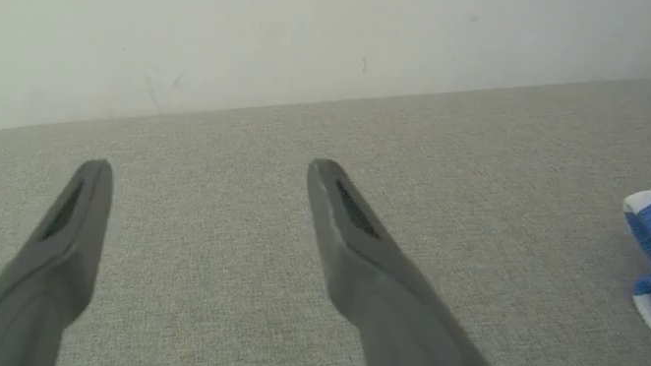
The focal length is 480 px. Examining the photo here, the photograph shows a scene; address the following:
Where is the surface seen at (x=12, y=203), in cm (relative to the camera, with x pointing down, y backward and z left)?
(1.7, -32.6, 23.2)

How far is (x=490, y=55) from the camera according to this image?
62.9 cm

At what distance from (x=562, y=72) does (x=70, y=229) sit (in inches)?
27.19

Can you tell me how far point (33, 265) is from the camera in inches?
2.74

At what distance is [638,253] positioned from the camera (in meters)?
0.295

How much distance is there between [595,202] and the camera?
331 mm

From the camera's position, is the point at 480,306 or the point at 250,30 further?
the point at 250,30

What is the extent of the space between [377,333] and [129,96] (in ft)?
1.867

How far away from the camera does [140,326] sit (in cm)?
24.0

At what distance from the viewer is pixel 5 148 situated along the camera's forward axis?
1.340 feet

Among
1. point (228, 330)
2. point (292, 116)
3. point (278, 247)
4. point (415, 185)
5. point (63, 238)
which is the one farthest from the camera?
point (292, 116)

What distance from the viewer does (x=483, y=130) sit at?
0.418 meters

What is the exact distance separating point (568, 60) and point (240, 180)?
0.495 meters

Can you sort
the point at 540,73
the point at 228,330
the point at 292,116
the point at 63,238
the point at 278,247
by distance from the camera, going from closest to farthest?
the point at 63,238 → the point at 228,330 → the point at 278,247 → the point at 292,116 → the point at 540,73

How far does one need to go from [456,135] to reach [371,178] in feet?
0.334

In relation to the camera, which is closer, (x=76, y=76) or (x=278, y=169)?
(x=278, y=169)

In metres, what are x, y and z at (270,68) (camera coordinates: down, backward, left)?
(-0.141, -0.585, 0.067)

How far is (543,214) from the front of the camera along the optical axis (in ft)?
1.047

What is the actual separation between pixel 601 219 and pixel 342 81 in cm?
35.9

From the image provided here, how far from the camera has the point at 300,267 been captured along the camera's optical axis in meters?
0.277

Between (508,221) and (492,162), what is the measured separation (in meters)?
0.069

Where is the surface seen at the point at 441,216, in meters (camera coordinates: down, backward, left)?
(0.020, -0.316, -0.068)

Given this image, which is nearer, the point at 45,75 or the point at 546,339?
the point at 546,339
